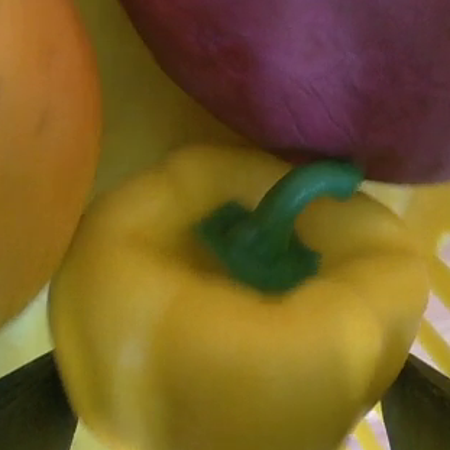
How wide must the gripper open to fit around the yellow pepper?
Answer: 7.4 cm
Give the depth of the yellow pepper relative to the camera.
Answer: 9.9 cm
